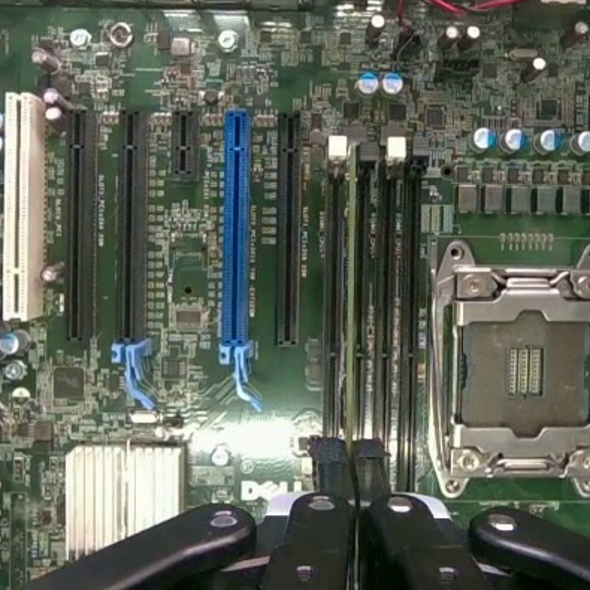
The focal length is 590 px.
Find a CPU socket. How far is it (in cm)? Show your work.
Location: (526, 384)
Opposite edges: (529, 268), (529, 477)
Size in pixels = 477 − 268 = 209 px
Physical size ≈ 8.3 cm
Depth = focal length × physical size ÷ size in pixels = 590 × 8.3 ÷ 209 = 23.4 cm
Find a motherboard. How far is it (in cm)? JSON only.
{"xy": [444, 238], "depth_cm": 23.6}
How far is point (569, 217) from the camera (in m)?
0.24
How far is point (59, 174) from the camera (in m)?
0.23
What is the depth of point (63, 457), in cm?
23.5
